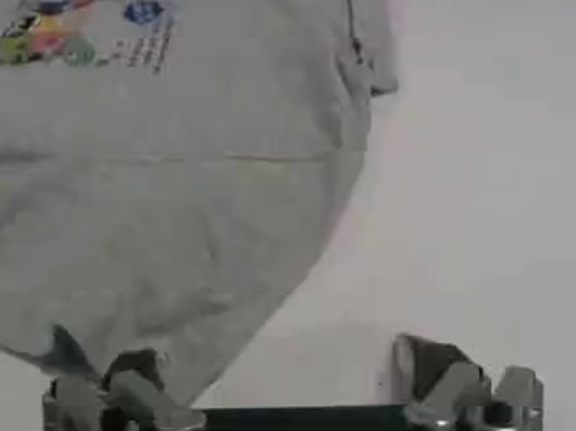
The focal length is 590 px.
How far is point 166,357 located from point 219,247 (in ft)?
0.223

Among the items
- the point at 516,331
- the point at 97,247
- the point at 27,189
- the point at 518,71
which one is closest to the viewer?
the point at 516,331

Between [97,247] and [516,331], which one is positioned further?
[97,247]

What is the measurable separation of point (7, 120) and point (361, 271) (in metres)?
0.259

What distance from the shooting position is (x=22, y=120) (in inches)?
15.05

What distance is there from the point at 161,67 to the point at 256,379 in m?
0.282

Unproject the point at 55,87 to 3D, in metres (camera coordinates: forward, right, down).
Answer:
(0.419, -0.168, -0.092)

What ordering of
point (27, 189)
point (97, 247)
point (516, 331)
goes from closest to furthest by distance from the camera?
point (516, 331) < point (97, 247) < point (27, 189)

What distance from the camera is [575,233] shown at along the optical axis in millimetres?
303

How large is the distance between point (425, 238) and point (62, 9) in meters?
0.411

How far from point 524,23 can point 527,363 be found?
0.363m

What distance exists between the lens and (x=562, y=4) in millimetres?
542

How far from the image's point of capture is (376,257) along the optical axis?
0.288m

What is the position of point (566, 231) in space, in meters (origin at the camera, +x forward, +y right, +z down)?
(0.304, 0.143, 0.008)

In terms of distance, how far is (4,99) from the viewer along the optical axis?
0.406 metres

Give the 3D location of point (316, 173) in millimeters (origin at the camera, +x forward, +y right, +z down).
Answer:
(339, 16, -24)

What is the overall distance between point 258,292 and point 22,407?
10.9cm

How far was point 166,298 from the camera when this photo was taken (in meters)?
0.268

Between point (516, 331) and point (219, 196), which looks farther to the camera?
point (219, 196)

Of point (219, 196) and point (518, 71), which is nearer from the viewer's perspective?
point (219, 196)

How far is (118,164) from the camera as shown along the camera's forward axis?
34.5 cm

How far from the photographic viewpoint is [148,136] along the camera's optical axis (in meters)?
0.367

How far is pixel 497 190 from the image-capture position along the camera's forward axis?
330 mm
